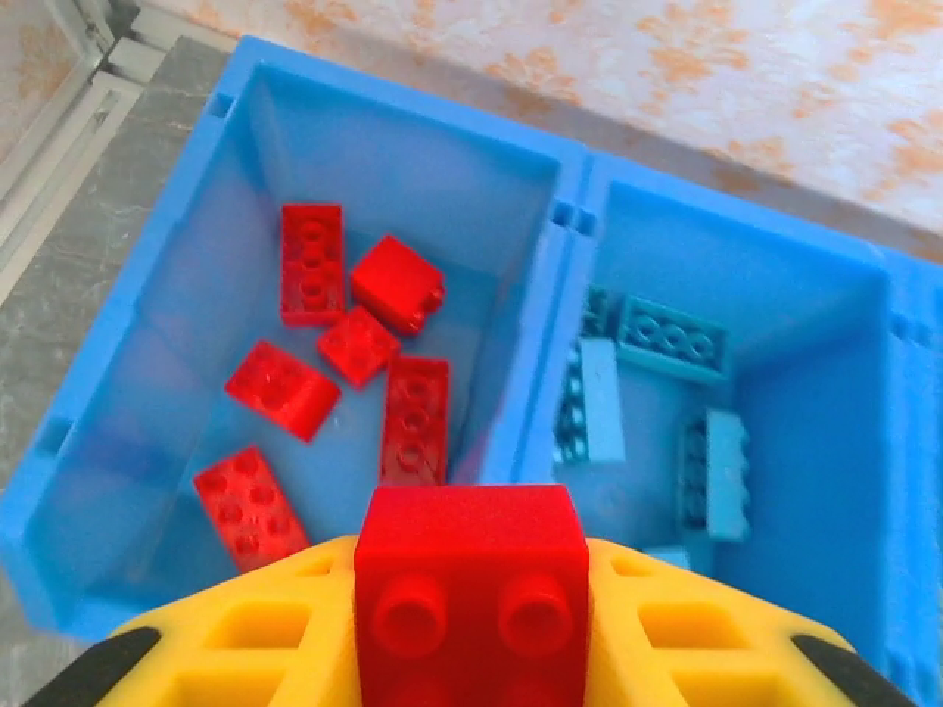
Prompt: Give me the range from the camera to the blue lego at (663, 339). I need it in mm. Number only.
Response: 324

Prompt: check: width of the blue lego at (663, 339) < 73 mm?
Response: Yes

Prompt: At what distance from the camera does the red lego at (473, 585) appear in mm? Number only.
Response: 75

